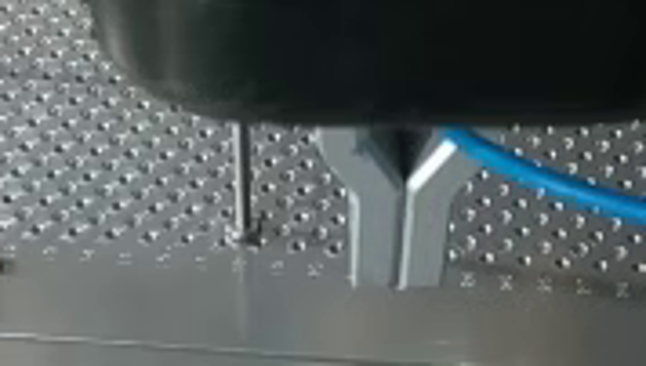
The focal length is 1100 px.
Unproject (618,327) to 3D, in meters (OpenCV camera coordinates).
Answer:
(0.149, 0.073, 0.559)

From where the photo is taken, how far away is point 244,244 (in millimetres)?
587

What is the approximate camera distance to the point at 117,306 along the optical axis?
1.824 ft

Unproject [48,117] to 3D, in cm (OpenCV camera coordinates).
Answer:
(-16.1, -3.8, 64.7)

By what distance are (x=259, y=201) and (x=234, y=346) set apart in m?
0.097

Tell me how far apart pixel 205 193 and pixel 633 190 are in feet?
0.789

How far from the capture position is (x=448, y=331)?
0.554 m

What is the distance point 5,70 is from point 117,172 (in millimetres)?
114

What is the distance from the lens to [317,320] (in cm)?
55.4

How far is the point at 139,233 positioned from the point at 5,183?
0.279ft

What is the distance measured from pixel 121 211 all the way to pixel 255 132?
0.317ft

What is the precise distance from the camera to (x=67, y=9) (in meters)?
0.715

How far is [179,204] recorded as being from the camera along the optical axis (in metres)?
0.605

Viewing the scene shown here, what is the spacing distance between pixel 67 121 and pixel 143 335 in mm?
163

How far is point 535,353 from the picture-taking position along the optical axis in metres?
0.547

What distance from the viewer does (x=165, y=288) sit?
564 mm

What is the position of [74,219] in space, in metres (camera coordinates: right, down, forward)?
(-0.134, 0.020, 0.594)

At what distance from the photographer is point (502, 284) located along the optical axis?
1.888 feet
